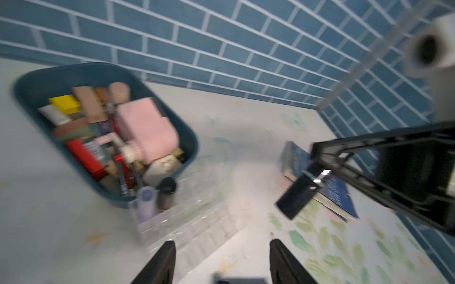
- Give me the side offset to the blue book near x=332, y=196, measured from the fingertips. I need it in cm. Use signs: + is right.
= +28.4
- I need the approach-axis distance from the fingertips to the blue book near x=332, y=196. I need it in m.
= 0.254
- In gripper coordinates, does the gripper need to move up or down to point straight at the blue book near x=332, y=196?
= down
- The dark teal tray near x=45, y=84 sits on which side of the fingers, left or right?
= left
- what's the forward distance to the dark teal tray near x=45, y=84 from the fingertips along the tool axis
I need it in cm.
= 20.4
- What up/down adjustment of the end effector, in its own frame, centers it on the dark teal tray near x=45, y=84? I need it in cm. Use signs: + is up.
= +6.5
